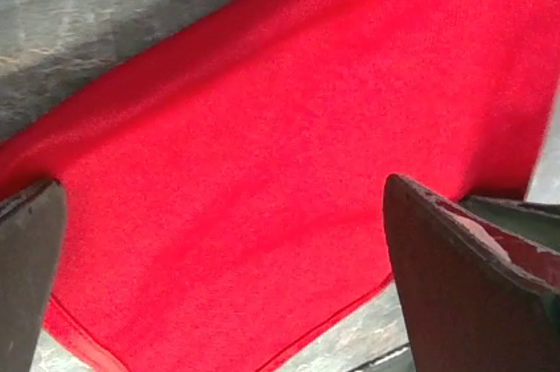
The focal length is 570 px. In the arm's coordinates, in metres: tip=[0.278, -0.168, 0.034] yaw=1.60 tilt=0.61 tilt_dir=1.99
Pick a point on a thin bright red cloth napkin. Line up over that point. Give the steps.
Thin bright red cloth napkin: at (375, 70)
Going straight down, the gripper lands at: (183, 148)
Gap right in the picture ≈ 0.072 m
Gap up in the picture ≈ 0.001 m
Picture right, in the arm's axes = (cos(yaw), sin(yaw)) = (cos(1.60), sin(1.60)) = (-0.029, 1.000)
Picture up, in the arm's axes = (-sin(yaw), cos(yaw)) = (-1.000, -0.029)
Move = gap right × picture right + gap up × picture up = 0.072 × (-0.029, 1.000) + 0.001 × (-1.000, -0.029) = (-0.003, 0.072) m
New position = tip + move = (0.278, -0.168) + (-0.003, 0.072) = (0.275, -0.096) m
Length of the move = √((-0.003)² + 0.072²) = 0.072 m
Lined up already (within 0.02 m)? 0.072 ≥ 0.02, so no
